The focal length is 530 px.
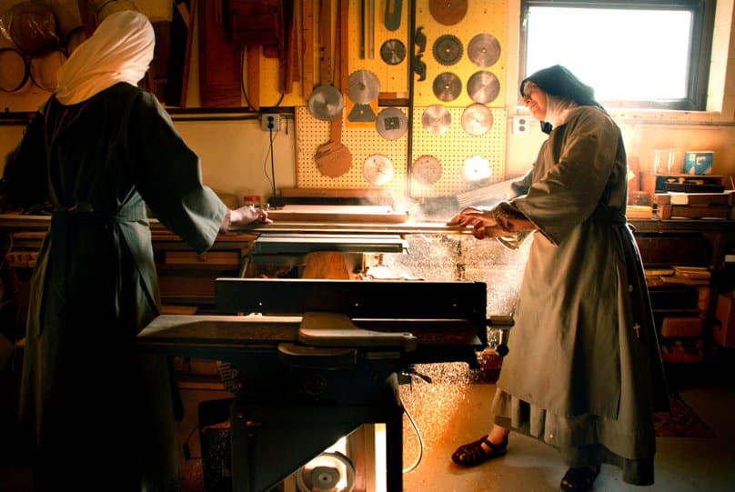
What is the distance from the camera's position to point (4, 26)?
127 inches

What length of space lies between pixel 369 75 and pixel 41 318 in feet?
7.42

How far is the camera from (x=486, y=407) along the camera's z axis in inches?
109

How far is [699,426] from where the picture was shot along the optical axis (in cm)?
260

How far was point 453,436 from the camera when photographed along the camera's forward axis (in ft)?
8.22

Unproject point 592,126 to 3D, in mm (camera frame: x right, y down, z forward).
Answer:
(779, -412, 1822)

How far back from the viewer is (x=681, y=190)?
3.01 meters

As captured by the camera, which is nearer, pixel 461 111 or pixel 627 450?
pixel 627 450

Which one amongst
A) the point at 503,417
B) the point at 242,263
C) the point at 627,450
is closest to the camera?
the point at 627,450

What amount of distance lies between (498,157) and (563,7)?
1026 millimetres

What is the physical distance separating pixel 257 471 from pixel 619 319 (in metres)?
1.32

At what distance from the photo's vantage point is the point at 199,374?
301 centimetres

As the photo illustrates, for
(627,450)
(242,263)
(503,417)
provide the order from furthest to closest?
(242,263)
(503,417)
(627,450)

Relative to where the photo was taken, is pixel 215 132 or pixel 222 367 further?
pixel 215 132

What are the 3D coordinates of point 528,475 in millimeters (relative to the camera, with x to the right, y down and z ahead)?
(677, 967, 2221)

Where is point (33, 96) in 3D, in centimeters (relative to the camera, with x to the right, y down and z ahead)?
(-211, -94, 333)

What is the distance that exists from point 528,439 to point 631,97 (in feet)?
7.40

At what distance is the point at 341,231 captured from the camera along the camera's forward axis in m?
1.78

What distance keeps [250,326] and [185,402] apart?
1834 mm

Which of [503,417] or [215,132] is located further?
[215,132]

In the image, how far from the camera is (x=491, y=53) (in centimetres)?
315

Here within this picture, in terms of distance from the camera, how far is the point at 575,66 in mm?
3320

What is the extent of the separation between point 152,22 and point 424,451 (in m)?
2.84
